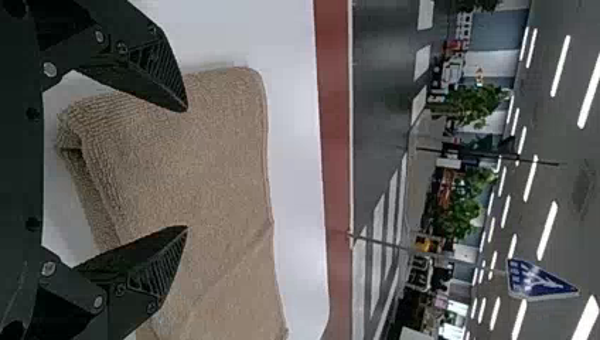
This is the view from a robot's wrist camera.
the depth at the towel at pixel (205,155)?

27.7 cm

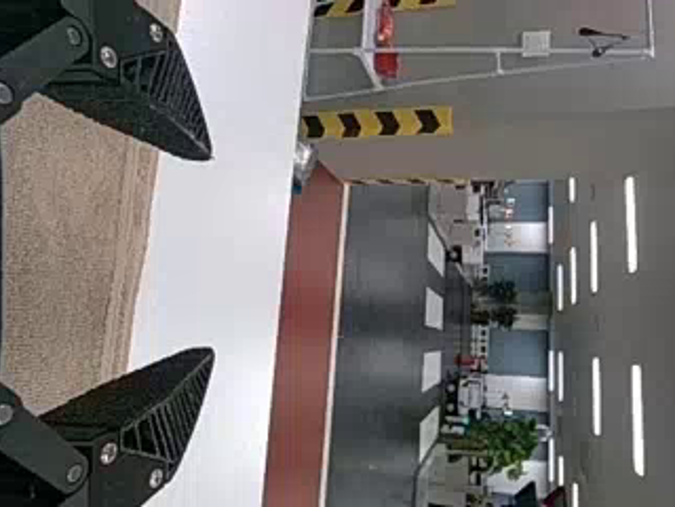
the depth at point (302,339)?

264.3 cm

